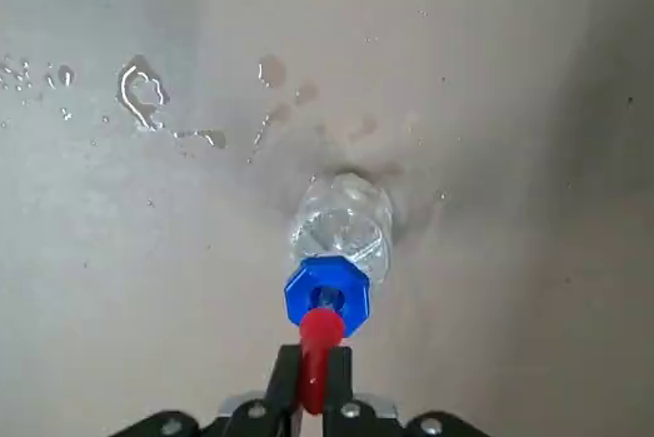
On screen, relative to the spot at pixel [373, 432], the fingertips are higher.
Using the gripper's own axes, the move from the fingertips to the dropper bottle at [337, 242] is 0 centimetres right, 2 centimetres up and 8 centimetres forward.
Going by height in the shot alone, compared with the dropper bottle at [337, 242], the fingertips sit lower.
